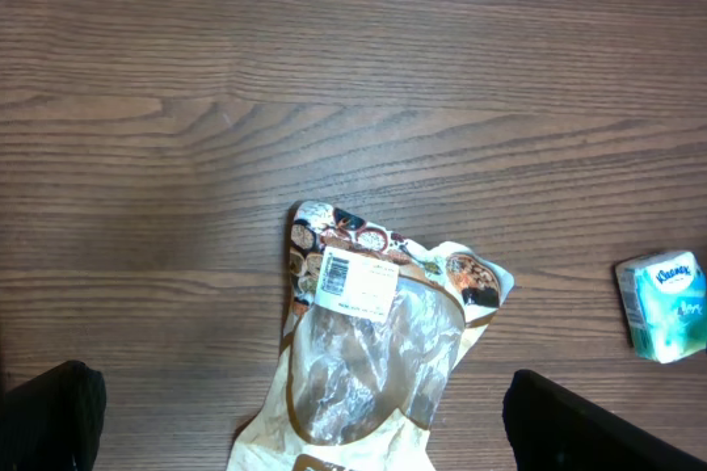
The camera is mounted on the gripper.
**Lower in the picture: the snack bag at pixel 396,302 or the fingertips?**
the fingertips

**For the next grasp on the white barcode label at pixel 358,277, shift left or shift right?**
right

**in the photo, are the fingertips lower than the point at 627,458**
no

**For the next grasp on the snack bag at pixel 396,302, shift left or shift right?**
right

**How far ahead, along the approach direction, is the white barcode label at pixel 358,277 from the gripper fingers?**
about 6.4 inches

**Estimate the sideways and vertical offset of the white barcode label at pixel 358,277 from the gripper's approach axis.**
right 1.4 inches, then down 2.7 inches

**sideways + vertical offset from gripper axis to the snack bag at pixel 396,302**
right 2.4 inches, then down 3.3 inches

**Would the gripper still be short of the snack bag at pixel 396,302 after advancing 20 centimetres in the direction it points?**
no

